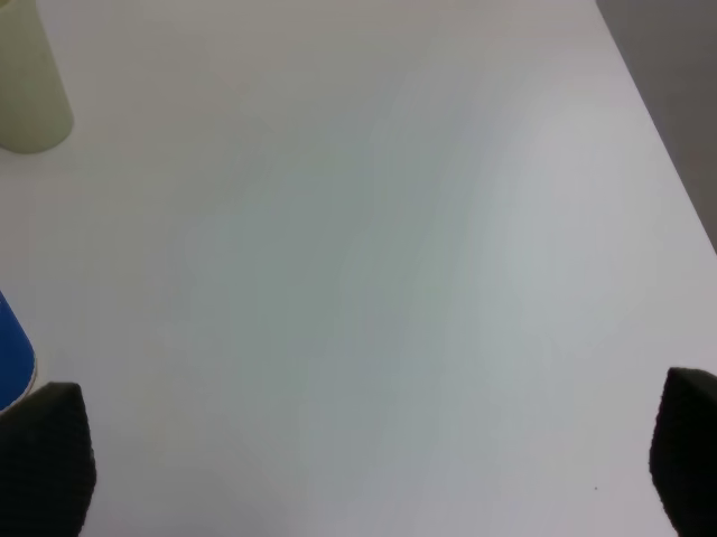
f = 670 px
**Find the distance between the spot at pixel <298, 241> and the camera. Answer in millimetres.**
406 mm

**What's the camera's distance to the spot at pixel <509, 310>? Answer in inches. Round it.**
15 in

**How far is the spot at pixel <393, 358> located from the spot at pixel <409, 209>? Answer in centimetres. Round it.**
11 cm

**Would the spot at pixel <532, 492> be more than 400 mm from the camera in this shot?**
No

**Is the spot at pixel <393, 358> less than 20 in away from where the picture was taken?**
Yes

